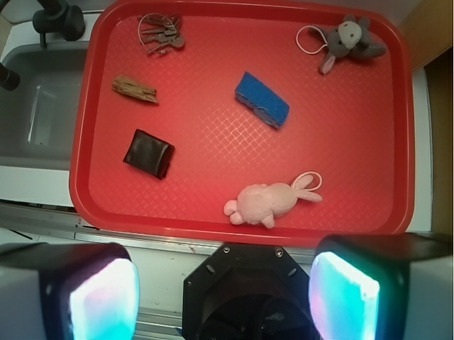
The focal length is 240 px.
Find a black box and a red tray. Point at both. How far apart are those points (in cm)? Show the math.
Black box: pixel (149, 153), depth ≈ 26.6 cm
Red tray: pixel (396, 142), depth ≈ 27.7 cm
Difference in the image plane ≈ 30.2 cm
Depth difference = 27.7 − 26.6 = 1.1 cm
Straight-line distance = √(difference in the image plane² + depth difference²) = √(30.2² + 1.1²) = 30.2 cm
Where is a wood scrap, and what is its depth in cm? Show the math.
Position in the image: (134, 90)
Edges: (112, 81), (156, 97)
Size in the image = √((156 − 112)² + (97 − 81)²) = 47 px
Real size ≈ 6.0 cm
Distance from the camera = focal length × real size / size in the image = 240 × 6.0 / 47 = 30.6 cm
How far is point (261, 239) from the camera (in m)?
0.262
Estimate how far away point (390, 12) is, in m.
0.271
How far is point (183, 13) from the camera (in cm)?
30.0
